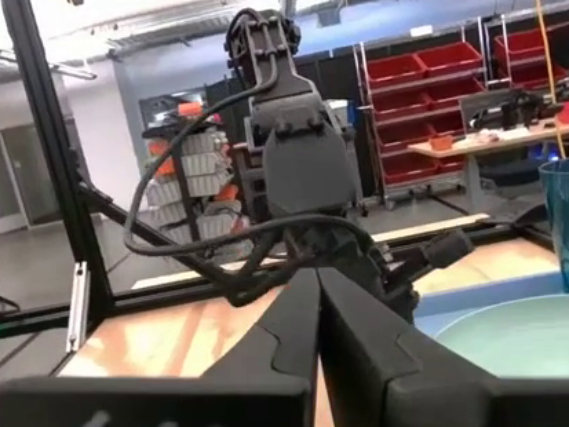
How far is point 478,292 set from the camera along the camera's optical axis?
0.54m

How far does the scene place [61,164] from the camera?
0.68m

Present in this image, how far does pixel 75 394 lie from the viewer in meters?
0.04

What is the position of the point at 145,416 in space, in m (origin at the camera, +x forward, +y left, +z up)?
(0.035, 0.011, -0.016)

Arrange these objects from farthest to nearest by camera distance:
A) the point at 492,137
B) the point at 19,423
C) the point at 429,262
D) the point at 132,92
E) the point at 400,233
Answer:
the point at 132,92 → the point at 492,137 → the point at 400,233 → the point at 429,262 → the point at 19,423

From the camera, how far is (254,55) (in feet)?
1.49

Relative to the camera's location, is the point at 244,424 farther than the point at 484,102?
No

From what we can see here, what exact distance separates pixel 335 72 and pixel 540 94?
1698 millimetres

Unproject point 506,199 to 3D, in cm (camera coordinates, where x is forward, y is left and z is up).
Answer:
(286.0, -140.7, 9.3)

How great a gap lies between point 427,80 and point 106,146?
3.33 meters

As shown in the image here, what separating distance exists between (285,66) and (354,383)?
41.2cm

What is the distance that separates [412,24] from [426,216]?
2015 millimetres

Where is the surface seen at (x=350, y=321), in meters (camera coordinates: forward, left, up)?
(0.076, -0.011, -0.018)

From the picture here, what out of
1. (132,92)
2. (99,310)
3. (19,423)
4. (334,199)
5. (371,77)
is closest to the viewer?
(19,423)

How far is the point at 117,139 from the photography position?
477.4 cm

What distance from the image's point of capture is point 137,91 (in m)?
4.74

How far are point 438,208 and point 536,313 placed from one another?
10.410 feet

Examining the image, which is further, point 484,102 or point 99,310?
point 484,102

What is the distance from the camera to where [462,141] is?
8.450ft

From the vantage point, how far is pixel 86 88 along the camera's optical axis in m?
4.71

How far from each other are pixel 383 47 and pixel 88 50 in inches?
117.61

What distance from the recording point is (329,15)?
13.965ft
